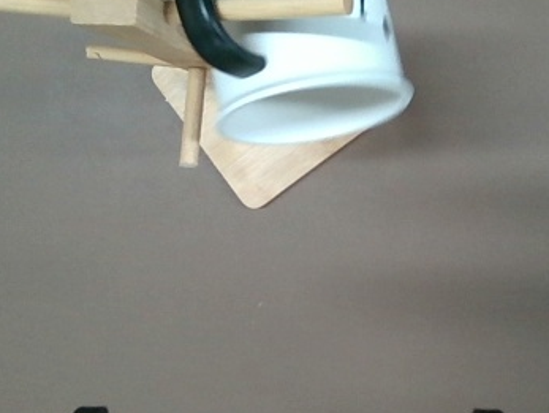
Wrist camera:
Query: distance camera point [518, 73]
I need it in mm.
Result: 519 millimetres
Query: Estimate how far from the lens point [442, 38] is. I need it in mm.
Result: 528 millimetres
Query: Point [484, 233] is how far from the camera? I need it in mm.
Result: 535 millimetres
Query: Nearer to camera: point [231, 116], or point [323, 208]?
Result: point [231, 116]
